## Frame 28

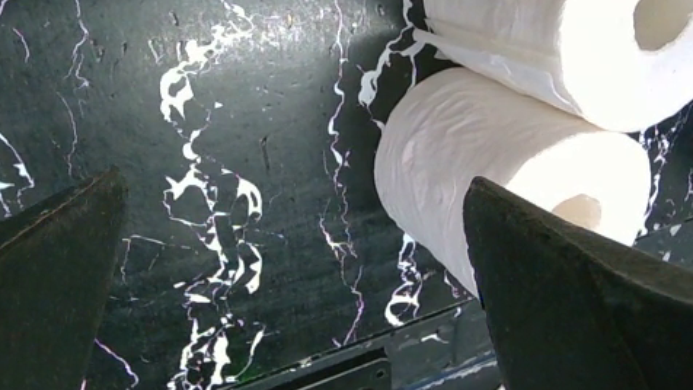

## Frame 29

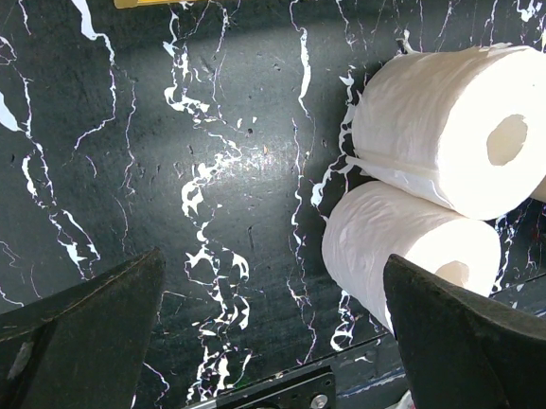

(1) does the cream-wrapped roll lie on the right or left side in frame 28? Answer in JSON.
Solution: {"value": "right"}
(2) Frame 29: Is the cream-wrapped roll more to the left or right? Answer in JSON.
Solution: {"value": "right"}
